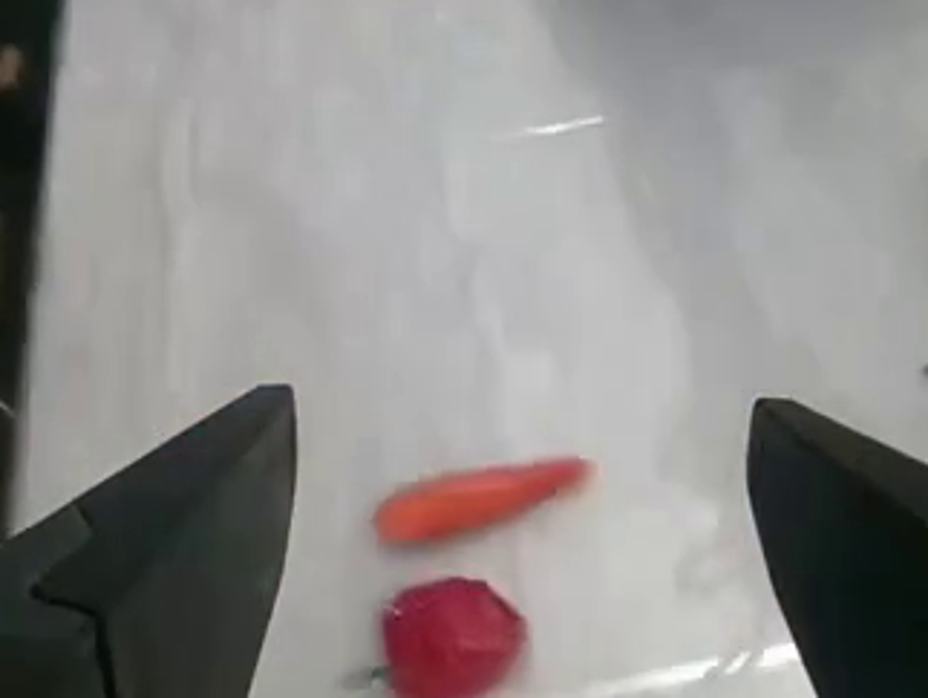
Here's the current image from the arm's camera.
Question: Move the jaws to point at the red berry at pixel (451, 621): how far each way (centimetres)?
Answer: left by 0.9, then down by 10.1

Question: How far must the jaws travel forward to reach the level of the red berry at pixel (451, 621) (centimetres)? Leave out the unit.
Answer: 8.3

